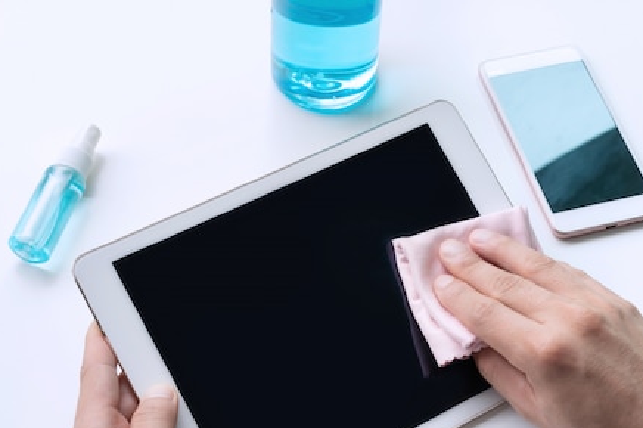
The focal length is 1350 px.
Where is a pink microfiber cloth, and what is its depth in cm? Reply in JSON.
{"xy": [431, 267], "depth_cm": 79.0}
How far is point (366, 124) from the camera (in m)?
0.855
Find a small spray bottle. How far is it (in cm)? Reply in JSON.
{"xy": [55, 199], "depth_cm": 80.5}
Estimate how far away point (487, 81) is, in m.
0.869
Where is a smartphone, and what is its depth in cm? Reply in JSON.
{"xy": [568, 142], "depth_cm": 85.5}
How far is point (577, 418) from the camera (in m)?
0.744
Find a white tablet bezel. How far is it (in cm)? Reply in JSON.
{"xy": [154, 368], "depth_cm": 75.7}
